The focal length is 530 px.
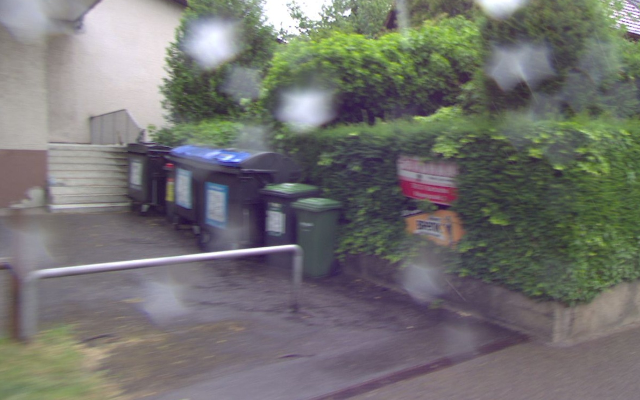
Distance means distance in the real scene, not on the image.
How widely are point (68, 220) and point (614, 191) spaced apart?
8.57 metres

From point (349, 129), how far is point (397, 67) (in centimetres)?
142

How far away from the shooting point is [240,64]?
12517mm

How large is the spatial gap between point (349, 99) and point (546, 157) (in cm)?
377

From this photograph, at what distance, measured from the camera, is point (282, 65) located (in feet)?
27.7

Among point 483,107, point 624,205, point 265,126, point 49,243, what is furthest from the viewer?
point 265,126

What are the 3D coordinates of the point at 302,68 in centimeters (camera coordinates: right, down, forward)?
(-25, -186, 785)

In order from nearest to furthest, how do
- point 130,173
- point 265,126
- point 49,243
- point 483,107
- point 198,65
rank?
point 483,107 → point 49,243 → point 265,126 → point 130,173 → point 198,65

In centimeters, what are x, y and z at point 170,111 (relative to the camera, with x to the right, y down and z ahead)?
(-332, -193, 1224)

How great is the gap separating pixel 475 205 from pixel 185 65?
29.2 ft

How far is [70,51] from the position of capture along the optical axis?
1599 centimetres

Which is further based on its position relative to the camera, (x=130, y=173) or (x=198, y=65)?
(x=198, y=65)

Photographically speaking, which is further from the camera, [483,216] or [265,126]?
[265,126]

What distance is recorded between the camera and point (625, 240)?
4.70m

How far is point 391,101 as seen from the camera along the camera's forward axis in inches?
310

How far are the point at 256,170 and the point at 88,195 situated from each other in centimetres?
540

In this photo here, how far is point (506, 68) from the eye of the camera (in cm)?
495

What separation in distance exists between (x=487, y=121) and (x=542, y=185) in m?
0.85

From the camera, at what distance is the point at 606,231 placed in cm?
449

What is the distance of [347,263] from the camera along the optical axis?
22.7 ft

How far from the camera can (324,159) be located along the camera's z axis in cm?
718

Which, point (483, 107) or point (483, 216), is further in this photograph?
point (483, 107)

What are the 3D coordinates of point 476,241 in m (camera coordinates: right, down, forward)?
(1.53, 0.39, 5.12)
